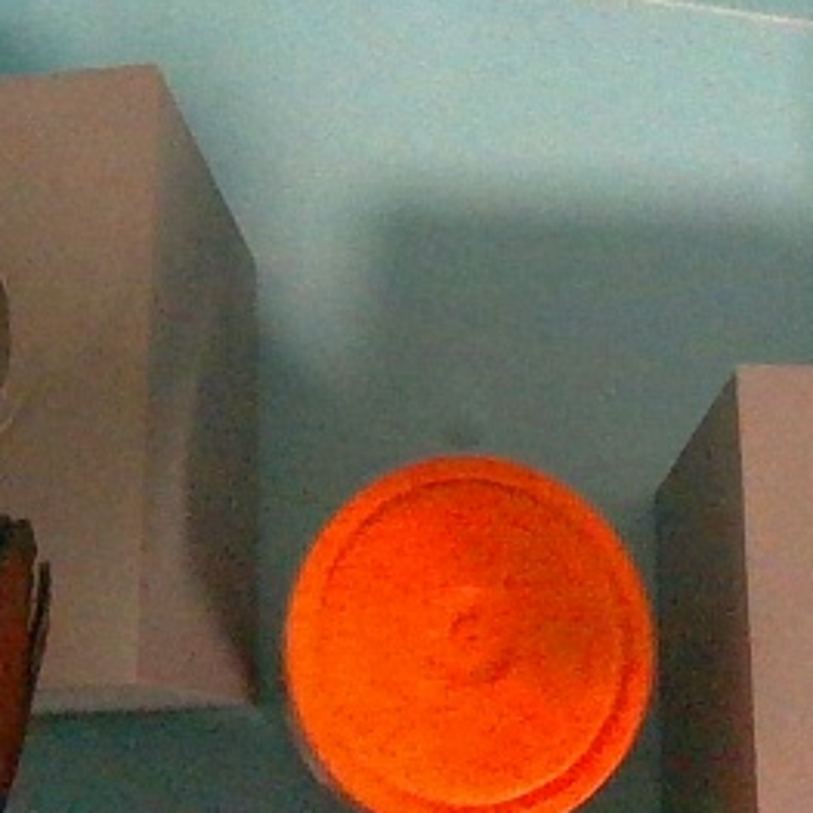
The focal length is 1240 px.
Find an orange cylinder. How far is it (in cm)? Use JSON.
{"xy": [474, 644], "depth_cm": 15.9}
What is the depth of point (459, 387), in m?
0.254
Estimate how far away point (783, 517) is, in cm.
15.9
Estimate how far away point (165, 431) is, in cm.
17.8
